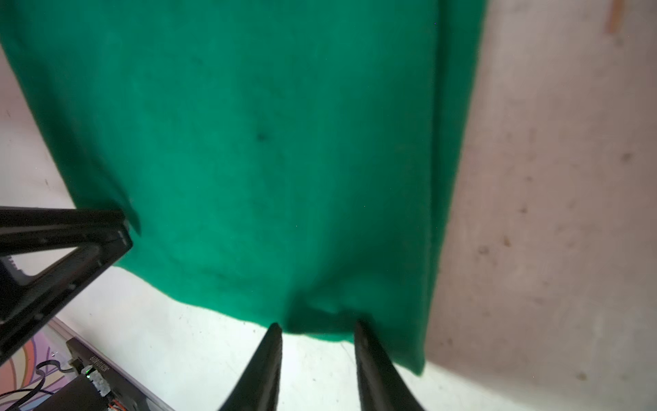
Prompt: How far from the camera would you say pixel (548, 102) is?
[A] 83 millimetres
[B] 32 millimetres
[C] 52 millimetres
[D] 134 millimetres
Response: C

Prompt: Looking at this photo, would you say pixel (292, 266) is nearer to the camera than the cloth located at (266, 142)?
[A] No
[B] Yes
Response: A

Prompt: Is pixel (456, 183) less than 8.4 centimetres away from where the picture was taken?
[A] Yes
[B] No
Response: A

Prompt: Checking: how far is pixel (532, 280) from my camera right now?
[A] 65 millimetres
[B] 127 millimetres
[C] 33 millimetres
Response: A

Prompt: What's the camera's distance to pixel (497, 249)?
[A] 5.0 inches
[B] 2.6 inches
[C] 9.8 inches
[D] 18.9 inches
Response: B

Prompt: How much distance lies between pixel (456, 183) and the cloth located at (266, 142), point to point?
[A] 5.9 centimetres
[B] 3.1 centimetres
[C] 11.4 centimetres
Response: A

